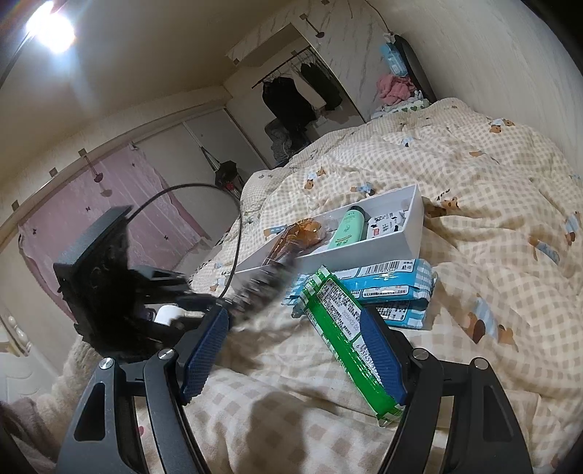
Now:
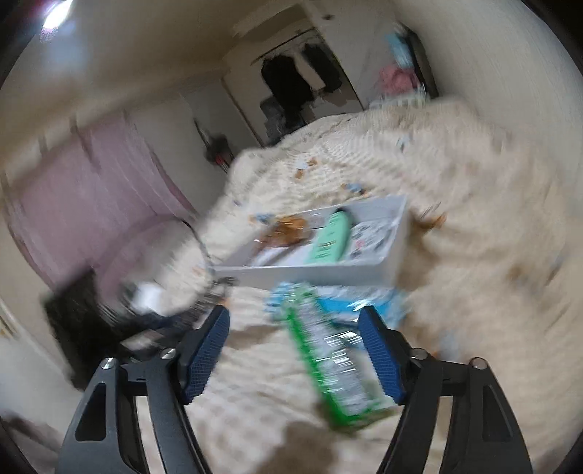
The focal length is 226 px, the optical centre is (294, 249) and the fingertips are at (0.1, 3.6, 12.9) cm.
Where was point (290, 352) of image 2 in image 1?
[314, 342]
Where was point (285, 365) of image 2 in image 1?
[310, 356]
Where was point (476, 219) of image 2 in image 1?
[485, 199]
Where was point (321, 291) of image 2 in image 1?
[341, 274]
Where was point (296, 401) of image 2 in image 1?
[323, 392]
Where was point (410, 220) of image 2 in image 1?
[423, 206]
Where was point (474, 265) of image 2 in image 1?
[492, 240]
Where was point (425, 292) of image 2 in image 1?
[448, 265]
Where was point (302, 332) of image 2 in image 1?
[325, 316]
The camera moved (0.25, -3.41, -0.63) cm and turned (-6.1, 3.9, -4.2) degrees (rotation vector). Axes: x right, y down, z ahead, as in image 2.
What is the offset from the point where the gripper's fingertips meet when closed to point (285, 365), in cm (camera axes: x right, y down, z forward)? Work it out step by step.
Match in image 1: (310, 356)
Lens distortion: too large to triangulate
Estimated depth ≈ 17.0 cm
Right of the camera ≈ -0.7 cm
Down from the camera ≈ 9.7 cm
Offset = (right, down, depth) - fingertips = (-0.7, 9.7, 17.0) - (0.1, 3.6, 12.9) = (-0.8, 6.1, 4.1) cm
Would closing now pinch that exact spot? no
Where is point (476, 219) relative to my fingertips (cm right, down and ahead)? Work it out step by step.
Match in image 1: (485, 199)
Lens distortion: too large to triangulate
Estimated depth ≈ 21.9 cm
Right of the camera ≈ 23.6 cm
Down from the camera ≈ -3.9 cm
Offset = (right, down, depth) - fingertips = (23.6, -3.9, 21.9) - (0.1, 3.6, 12.9) = (23.5, -7.5, 9.0) cm
Would closing now pinch that exact spot? no
